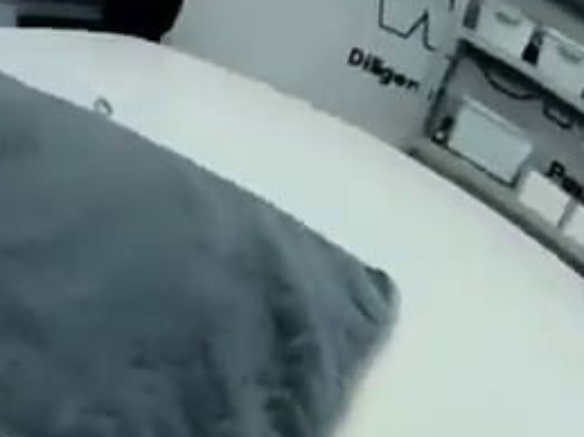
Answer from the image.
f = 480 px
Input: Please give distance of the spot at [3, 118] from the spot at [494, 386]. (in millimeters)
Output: 476
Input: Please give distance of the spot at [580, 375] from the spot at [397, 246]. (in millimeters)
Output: 254
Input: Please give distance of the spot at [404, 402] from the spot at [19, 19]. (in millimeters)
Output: 2583
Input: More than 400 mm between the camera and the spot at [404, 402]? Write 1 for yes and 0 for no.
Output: 0
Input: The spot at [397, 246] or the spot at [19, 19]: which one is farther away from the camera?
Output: spot at [19, 19]
